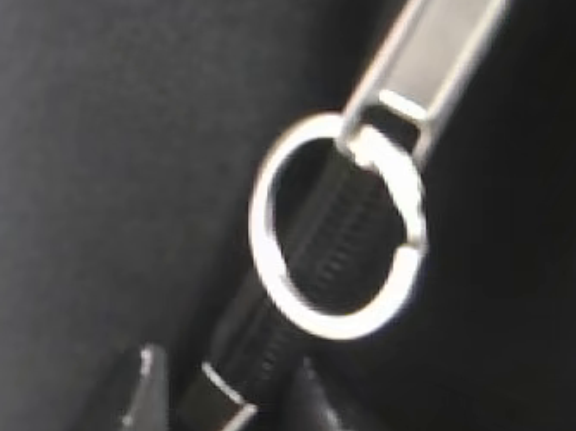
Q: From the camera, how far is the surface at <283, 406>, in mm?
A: 113 mm
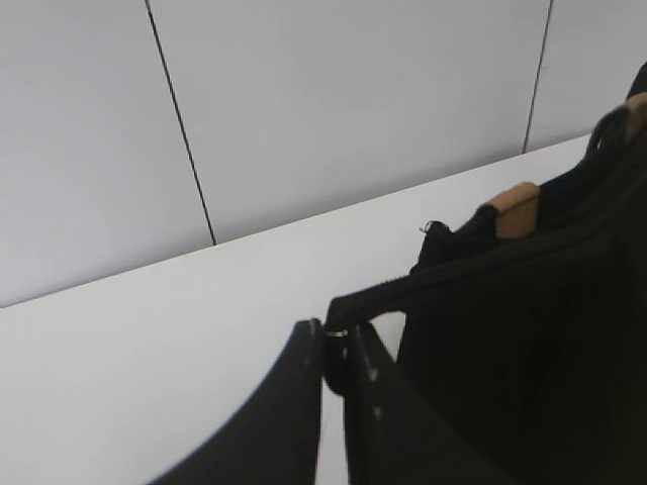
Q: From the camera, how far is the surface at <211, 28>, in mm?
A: 417 mm
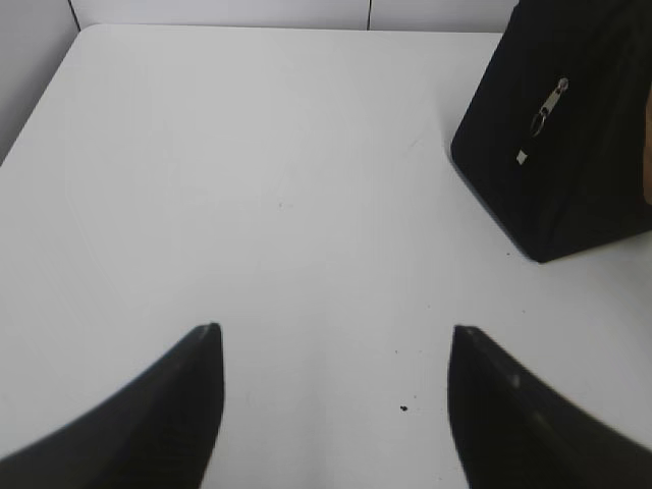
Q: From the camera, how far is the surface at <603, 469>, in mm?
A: 66 mm
